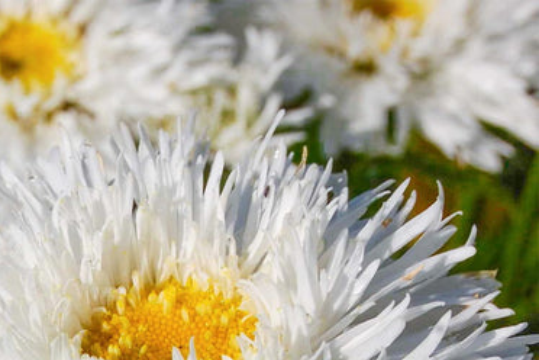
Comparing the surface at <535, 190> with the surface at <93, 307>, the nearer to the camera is the surface at <93, 307>.
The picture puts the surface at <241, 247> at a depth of 0.229 m.
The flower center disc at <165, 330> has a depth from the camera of 0.227 m.
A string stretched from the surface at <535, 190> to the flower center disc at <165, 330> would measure 0.104 m.
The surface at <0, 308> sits 0.212 m from the camera.
